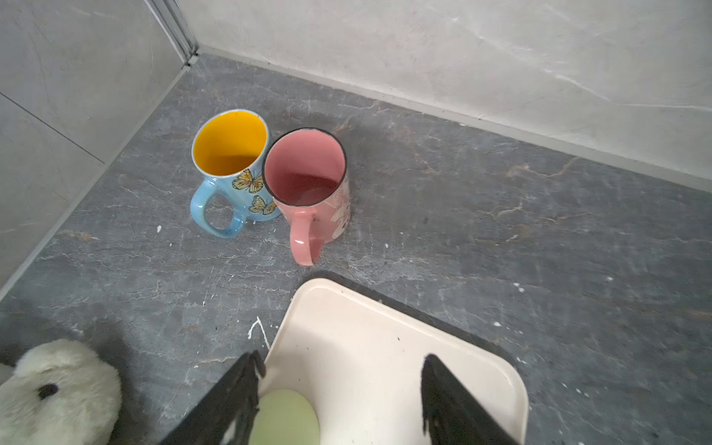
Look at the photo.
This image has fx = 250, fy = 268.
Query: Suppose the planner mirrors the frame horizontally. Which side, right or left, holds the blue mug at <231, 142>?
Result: right
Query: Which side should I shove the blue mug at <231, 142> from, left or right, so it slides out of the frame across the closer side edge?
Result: right
